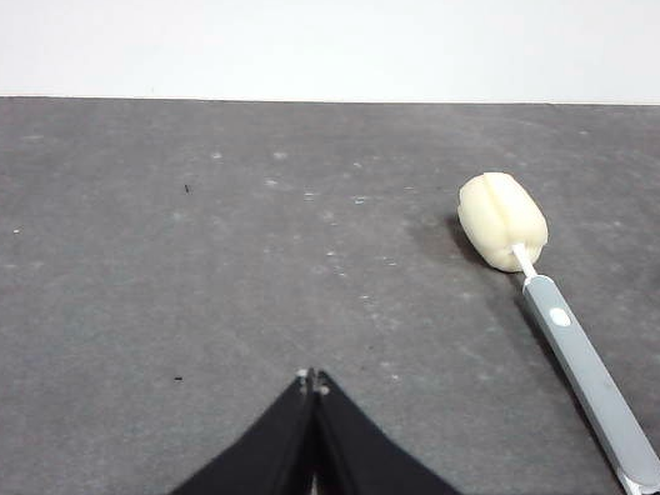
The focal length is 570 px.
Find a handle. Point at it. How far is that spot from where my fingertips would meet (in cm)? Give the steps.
Where the fingertips would meet: pixel (317, 412), depth ≈ 12.3 cm
Handle: pixel (635, 463), depth ≈ 26.0 cm
Ahead = object depth - fingertip depth = 26.0 - 12.3 = 13.7 cm
Right of the fingertips ≈ 14.6 cm
Down from the fingertips ≈ 5.6 cm
Total distance = sqrt(ahead^2 + right^2 + down^2) = sqrt(13.7^2 + 14.6^2 + 5.6^2) = 20.8 cm
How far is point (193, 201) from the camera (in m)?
0.487
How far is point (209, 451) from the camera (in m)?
0.264
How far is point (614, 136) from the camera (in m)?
0.710
